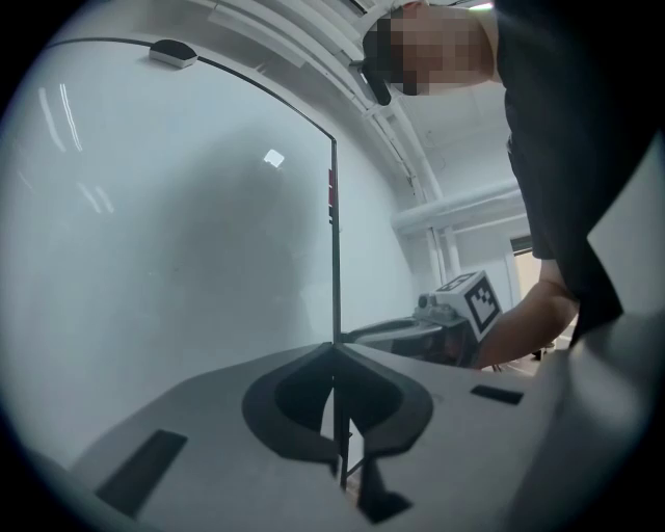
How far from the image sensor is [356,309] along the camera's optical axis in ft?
3.019

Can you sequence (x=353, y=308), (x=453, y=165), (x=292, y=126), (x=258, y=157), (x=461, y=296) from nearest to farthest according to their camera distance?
(x=461, y=296)
(x=258, y=157)
(x=292, y=126)
(x=353, y=308)
(x=453, y=165)

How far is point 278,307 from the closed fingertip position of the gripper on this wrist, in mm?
143

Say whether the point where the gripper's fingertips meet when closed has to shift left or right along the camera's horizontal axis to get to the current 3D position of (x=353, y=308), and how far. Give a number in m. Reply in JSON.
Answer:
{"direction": "right", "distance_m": 0.113}

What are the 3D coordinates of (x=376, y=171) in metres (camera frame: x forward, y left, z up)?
(1.568, -0.486, 1.060)

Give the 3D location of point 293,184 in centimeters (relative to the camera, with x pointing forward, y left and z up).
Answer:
(28.2, 7.8, 16.1)

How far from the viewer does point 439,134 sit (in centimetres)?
153.2

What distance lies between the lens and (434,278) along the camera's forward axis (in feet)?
4.852

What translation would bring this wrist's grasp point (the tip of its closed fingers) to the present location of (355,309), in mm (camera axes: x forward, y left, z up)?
(801, -127, -202)

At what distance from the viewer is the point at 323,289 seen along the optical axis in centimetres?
29.3

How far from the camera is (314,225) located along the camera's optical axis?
0.304 metres

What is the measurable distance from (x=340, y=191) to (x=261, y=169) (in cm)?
84.4

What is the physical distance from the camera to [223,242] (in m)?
0.180

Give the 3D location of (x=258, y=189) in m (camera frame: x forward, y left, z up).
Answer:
(0.226, 0.122, 0.125)

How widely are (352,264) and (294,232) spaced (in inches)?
28.25

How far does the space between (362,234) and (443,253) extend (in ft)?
3.657

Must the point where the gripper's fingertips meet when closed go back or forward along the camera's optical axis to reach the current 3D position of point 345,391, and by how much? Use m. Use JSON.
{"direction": "back", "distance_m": 0.021}

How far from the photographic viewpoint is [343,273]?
87.8cm

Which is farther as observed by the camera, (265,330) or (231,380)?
(265,330)

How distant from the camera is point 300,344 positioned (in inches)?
9.27

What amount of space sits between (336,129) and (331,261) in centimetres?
144.2

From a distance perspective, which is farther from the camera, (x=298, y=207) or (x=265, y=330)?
(x=298, y=207)

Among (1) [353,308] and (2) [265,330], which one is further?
(1) [353,308]

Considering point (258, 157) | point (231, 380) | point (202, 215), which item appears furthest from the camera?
point (258, 157)

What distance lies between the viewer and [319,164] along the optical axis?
353 millimetres

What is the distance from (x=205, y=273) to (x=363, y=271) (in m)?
0.941

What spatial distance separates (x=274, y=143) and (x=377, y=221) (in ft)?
3.922
